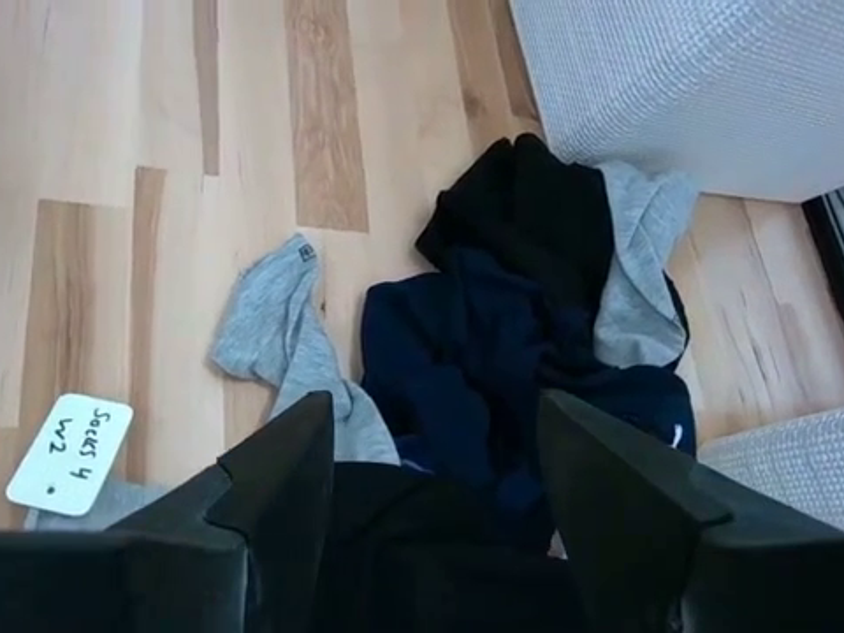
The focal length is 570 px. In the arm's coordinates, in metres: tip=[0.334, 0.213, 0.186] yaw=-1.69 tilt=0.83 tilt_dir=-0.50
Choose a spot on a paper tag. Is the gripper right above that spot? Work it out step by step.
Paper tag: at (57, 482)
Going straight down, the gripper lands at: (251, 498)
Error right in the image ≈ -0.083 m
Error up in the image ≈ 0.000 m
Image right, in the arm's axes = (cos(yaw), sin(yaw)) = (cos(-1.69), sin(-1.69)) = (-0.119, -0.993)
Image up, in the arm's axes = (-sin(yaw), cos(yaw)) = (0.993, -0.119)
Move = error right × image right + error up × image up = -0.083 × (-0.119, -0.993) + 0.000 × (0.993, -0.119) = (0.010, 0.082) m
Goal = tip + move = (0.334, 0.213) + (0.010, 0.082) = (0.344, 0.295) m
Distance to move = √(0.010² + 0.082²) = 0.083 m
Lined up (within 0.02 m)? 0.083 ≥ 0.02, so no
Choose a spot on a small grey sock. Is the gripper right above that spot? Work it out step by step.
Small grey sock: at (275, 350)
Going straight down, the gripper lands at: (251, 498)
Error right in the image ≈ 0.004 m
Error up in the image ≈ 0.071 m
Image right, in the arm's axes = (cos(yaw), sin(yaw)) = (cos(-1.69), sin(-1.69)) = (-0.119, -0.993)
Image up, in the arm's axes = (-sin(yaw), cos(yaw)) = (0.993, -0.119)
Move = error right × image right + error up × image up = 0.004 × (-0.119, -0.993) + 0.071 × (0.993, -0.119) = (0.070, -0.012) m
Goal = tip + move = (0.334, 0.213) + (0.070, -0.012) = (0.404, 0.201) m
Distance to move = √(0.070² + (-0.012)²) = 0.071 m
Lined up (within 0.02 m)? 0.071 ≥ 0.02, so no
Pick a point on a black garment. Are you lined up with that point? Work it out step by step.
Black garment: at (419, 570)
Going straight down, the gripper lands at: (251, 498)
Error right in the image ≈ 0.061 m
Error up in the image ≈ -0.031 m
Image right, in the arm's axes = (cos(yaw), sin(yaw)) = (cos(-1.69), sin(-1.69)) = (-0.119, -0.993)
Image up, in the arm's axes = (-sin(yaw), cos(yaw)) = (0.993, -0.119)
Move = error right × image right + error up × image up = 0.061 × (-0.119, -0.993) + (-0.031) × (0.993, -0.119) = (-0.038, -0.057) m
Goal = tip + move = (0.334, 0.213) + (-0.038, -0.057) = (0.296, 0.156) m
Distance to move = √((-0.038)² + (-0.057)²) = 0.069 m
Lined up (within 0.02 m)? 0.069 ≥ 0.02, so no
